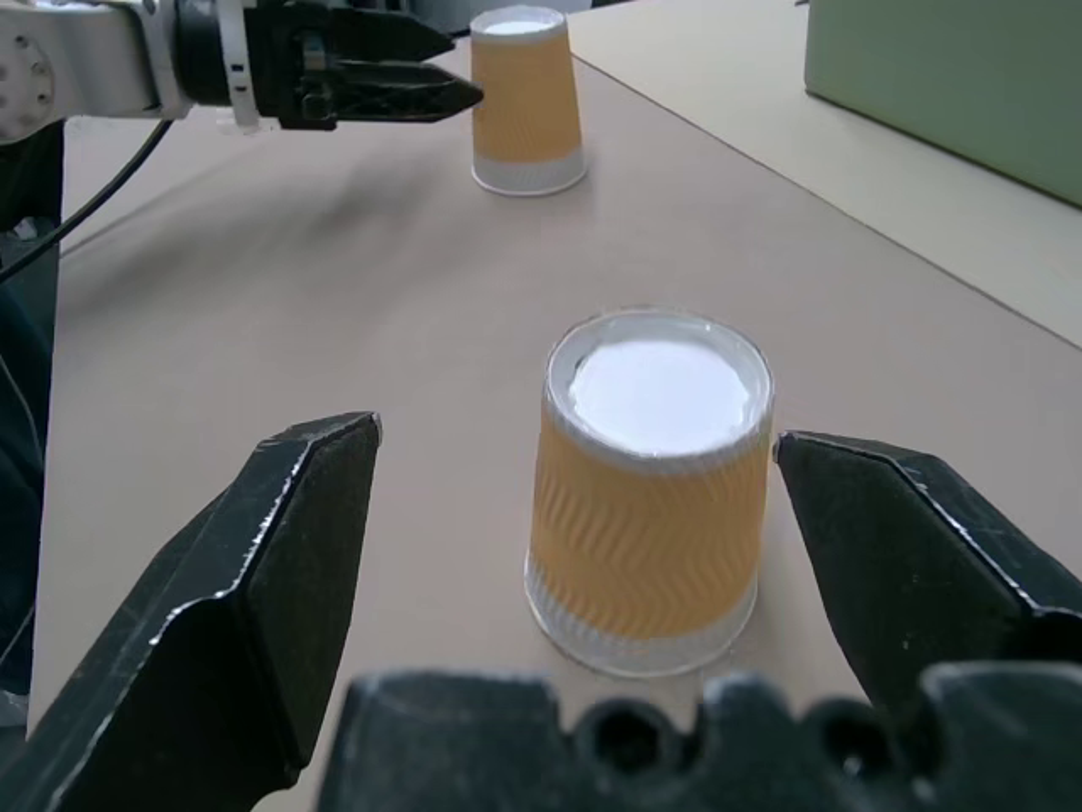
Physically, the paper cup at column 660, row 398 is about 10 cm in length.
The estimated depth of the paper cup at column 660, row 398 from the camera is 16 cm.
